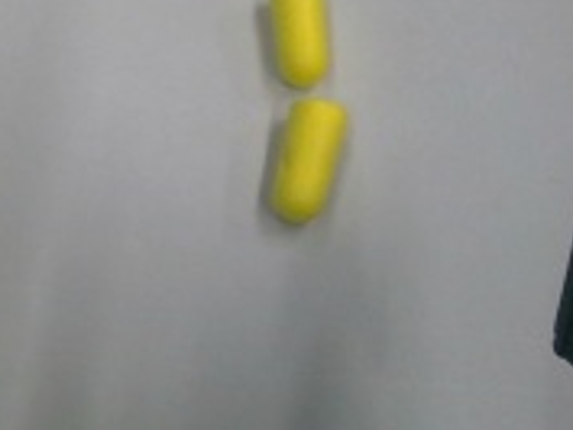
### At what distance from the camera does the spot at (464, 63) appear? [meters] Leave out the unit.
0.169

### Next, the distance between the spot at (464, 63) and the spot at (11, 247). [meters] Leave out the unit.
0.109

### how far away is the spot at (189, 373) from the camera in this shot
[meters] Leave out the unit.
0.137

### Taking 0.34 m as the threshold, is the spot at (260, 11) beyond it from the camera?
No.

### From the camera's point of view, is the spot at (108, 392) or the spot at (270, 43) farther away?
spot at (270, 43)

